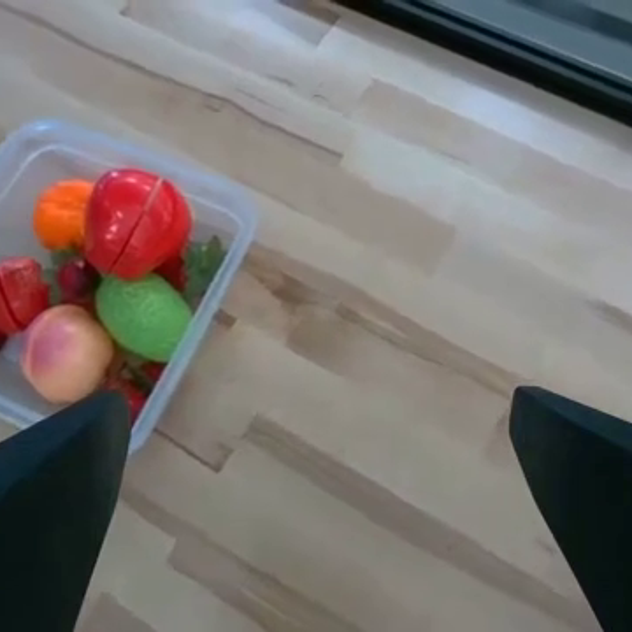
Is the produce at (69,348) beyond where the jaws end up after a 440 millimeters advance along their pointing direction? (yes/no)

no

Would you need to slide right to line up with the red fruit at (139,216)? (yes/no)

no

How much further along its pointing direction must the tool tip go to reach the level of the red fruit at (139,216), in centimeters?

21.1 centimeters

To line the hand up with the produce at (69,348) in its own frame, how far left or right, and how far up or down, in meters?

left 0.133 meters and down 0.076 meters

